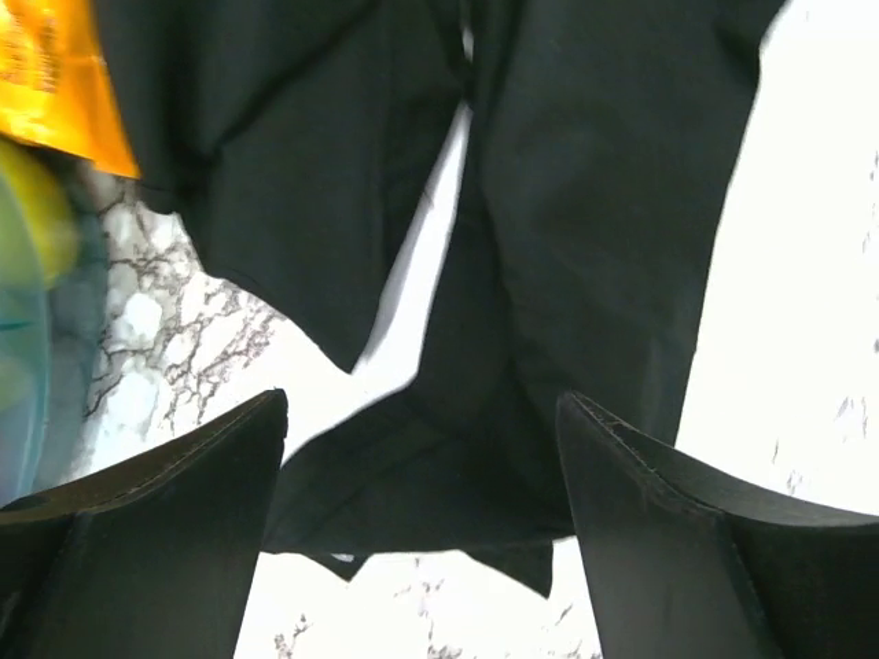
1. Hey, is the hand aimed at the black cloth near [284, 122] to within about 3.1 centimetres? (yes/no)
No
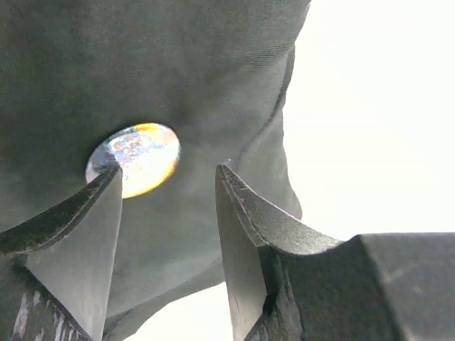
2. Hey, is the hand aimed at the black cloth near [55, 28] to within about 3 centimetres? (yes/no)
No
